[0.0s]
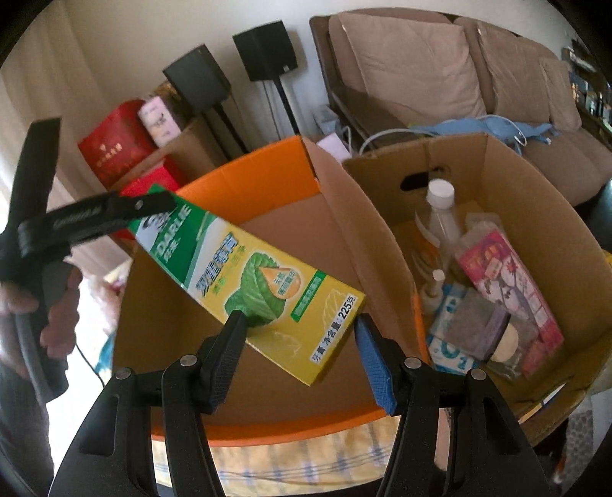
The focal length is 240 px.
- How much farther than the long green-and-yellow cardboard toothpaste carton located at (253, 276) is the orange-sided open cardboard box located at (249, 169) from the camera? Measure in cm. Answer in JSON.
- {"estimate_cm": 13.2}
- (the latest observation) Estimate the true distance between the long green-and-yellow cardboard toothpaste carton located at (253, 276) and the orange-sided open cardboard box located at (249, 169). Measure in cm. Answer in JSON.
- {"estimate_cm": 17.6}
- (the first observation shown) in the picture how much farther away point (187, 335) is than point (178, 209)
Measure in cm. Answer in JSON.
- {"estimate_cm": 8.4}
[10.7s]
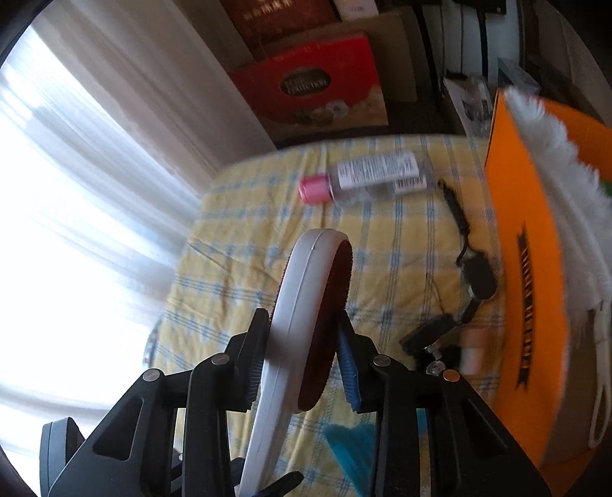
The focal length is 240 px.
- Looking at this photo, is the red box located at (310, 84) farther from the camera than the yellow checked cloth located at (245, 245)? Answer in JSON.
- {"estimate": true}
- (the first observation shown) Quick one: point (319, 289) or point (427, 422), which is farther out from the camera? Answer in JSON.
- {"estimate": "point (319, 289)"}
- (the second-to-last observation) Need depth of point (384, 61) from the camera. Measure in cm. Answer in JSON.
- {"estimate_cm": 52.0}
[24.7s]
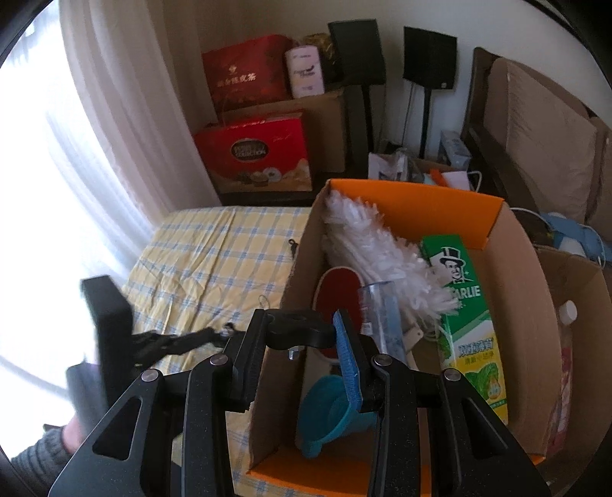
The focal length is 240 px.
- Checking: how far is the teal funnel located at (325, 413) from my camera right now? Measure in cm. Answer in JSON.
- {"estimate_cm": 15.8}
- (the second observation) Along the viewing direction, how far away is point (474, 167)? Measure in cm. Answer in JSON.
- {"estimate_cm": 17.7}
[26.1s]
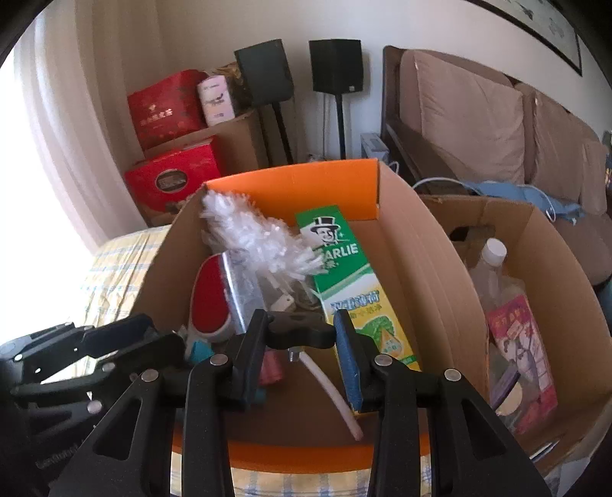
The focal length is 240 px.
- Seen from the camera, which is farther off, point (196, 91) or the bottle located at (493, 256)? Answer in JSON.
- {"estimate": "point (196, 91)"}
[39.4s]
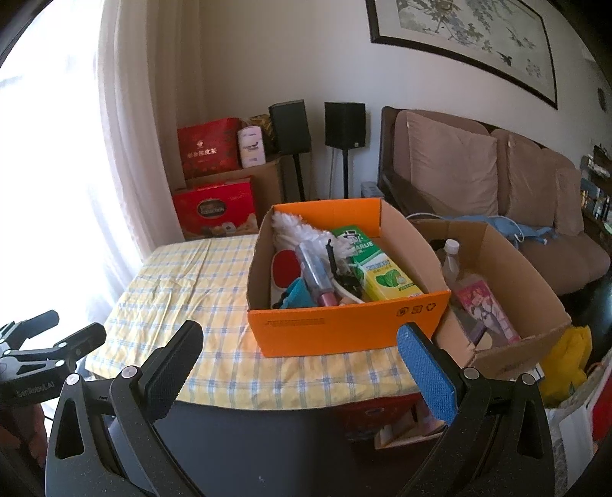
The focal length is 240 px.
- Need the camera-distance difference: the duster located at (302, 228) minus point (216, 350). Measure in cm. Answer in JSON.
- {"estimate_cm": 12.4}
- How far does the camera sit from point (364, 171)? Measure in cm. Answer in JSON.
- {"estimate_cm": 112.2}
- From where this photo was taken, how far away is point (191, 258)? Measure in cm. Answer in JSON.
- {"estimate_cm": 48.1}
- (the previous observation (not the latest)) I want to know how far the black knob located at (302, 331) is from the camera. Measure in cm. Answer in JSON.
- {"estimate_cm": 10.7}
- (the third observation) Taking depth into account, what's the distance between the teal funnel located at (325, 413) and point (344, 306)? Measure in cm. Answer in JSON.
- {"estimate_cm": 10.1}
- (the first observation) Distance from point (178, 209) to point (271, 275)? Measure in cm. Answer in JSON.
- {"estimate_cm": 10.1}
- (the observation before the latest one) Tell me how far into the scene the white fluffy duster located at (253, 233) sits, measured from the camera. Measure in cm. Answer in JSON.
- {"estimate_cm": 22.2}
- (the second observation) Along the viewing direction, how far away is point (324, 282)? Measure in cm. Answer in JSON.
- {"estimate_cm": 9.9}
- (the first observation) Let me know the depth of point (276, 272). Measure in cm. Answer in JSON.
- {"estimate_cm": 12.4}
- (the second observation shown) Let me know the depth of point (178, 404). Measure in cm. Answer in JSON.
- {"estimate_cm": 6.1}
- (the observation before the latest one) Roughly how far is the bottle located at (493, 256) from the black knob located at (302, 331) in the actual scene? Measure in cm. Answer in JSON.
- {"estimate_cm": 20.9}
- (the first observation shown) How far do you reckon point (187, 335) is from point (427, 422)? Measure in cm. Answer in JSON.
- {"estimate_cm": 27.2}
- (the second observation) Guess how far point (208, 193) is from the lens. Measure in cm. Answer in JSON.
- {"estimate_cm": 31.0}
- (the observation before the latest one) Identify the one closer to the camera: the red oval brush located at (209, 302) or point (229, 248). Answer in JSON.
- {"estimate": "red oval brush located at (209, 302)"}
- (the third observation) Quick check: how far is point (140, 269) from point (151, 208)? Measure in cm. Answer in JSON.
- {"estimate_cm": 14.3}
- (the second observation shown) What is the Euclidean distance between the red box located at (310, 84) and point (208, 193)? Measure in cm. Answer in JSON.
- {"estimate_cm": 31.2}
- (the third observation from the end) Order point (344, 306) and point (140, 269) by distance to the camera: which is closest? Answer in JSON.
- {"estimate": "point (344, 306)"}
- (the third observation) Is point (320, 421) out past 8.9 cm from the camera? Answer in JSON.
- {"estimate": true}
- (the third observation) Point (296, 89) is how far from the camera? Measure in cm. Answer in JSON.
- {"estimate_cm": 52.8}
